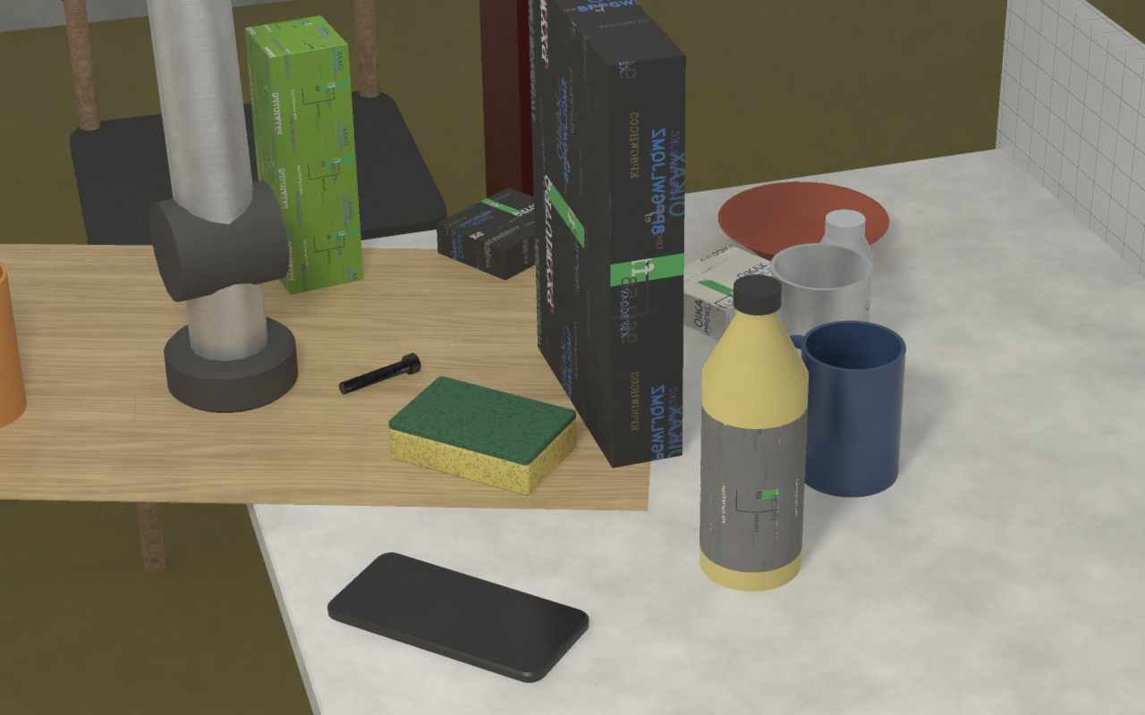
- Let me check the distance from the bolt near (382, 374) to the surface at (908, 614).
- Around 0.47 m.
- Let me know the depth of the bottle near (753, 446).
- Around 1.49 m.
- Can you tell how far the mug near (852, 407) is from the camera?
- Around 1.61 m.
- How much distance separates the camera from the bolt near (382, 374)?
- Around 1.78 m.
- Of the surface at (1050, 399) and the surface at (242, 72), which one is farther from the camera?
- The surface at (242, 72).
- From the camera, how far is the plate near (793, 214)?
- Around 2.01 m.
- How big is the depth gap between the surface at (497, 149) and the surface at (908, 614)?
- Around 2.06 m.
- Is the surface at (451, 588) or is the surface at (402, 138) the farther one from the camera?
- The surface at (402, 138).
